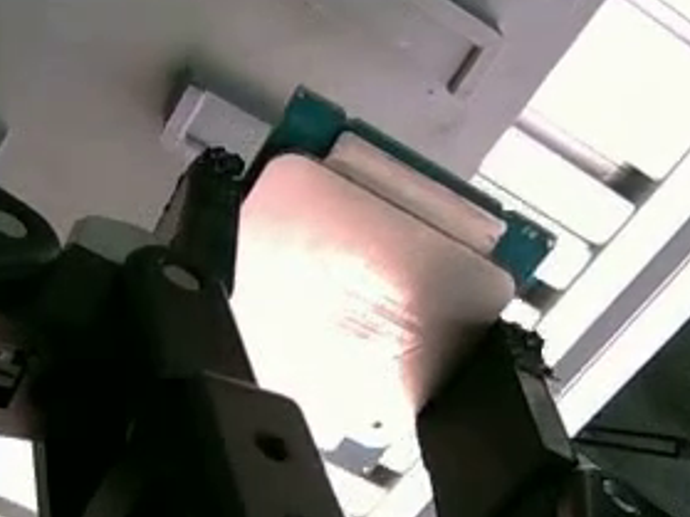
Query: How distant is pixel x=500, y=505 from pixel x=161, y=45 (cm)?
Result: 15.6 cm
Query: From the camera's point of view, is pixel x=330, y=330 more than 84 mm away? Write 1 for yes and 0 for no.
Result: 1
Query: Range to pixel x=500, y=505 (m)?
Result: 0.129 m
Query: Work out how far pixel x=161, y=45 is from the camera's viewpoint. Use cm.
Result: 24.2 cm
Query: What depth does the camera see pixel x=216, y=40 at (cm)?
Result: 24.2 cm
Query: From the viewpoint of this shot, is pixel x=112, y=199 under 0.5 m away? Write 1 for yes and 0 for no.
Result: 1
